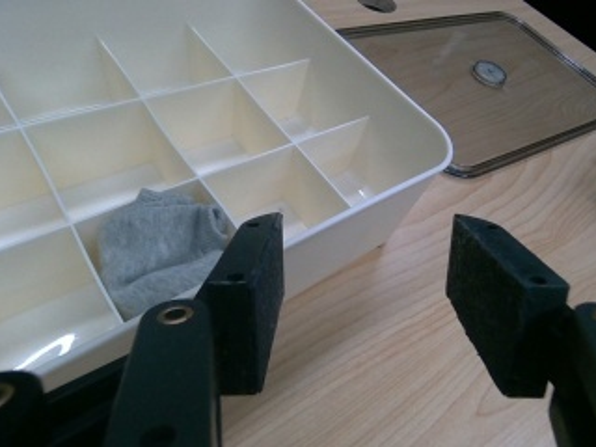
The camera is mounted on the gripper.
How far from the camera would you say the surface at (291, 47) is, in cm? It's roughly 28.6 cm from the lens.
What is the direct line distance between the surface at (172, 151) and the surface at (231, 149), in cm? 6.9 cm
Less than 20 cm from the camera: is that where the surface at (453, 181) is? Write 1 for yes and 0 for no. 0
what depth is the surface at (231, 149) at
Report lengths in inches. Close to 11.0 in.
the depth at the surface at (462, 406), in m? Roughly 0.204 m from the viewpoint.
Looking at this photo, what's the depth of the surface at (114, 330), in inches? The depth is 4.5 in.
